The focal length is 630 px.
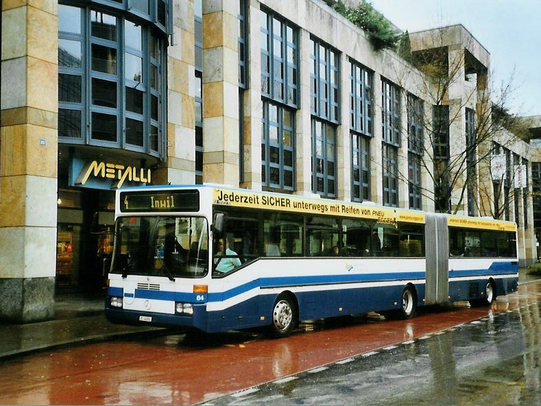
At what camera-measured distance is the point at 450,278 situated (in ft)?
65.5

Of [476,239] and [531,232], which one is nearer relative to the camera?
[476,239]

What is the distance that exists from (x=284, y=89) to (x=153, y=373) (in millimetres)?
20072

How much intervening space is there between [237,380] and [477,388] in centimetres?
321

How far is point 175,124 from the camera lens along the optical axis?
20547mm

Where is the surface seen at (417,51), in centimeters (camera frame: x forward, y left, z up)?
(3935, -915, 948)

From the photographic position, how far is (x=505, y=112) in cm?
3231

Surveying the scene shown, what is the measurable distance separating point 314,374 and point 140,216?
4868 mm

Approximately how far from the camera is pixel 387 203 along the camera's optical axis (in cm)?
3814

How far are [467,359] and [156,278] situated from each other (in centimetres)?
567

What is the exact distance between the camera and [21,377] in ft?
29.8

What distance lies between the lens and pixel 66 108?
655 inches

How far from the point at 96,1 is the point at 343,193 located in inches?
713

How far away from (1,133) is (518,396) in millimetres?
12833

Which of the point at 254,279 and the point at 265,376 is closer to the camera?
the point at 265,376

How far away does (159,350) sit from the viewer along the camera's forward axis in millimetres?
11784

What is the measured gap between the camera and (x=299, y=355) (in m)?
11.1

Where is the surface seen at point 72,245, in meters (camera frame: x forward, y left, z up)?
(22.80, 7.21, -1.53)

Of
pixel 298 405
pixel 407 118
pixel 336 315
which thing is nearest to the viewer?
pixel 298 405

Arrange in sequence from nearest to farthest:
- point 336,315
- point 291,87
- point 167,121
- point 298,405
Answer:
point 298,405, point 336,315, point 167,121, point 291,87

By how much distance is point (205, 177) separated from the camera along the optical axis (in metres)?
22.9

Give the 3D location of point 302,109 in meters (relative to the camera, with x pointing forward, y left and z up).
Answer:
(28.64, -1.43, 4.26)

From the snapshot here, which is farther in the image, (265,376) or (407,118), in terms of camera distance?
(407,118)
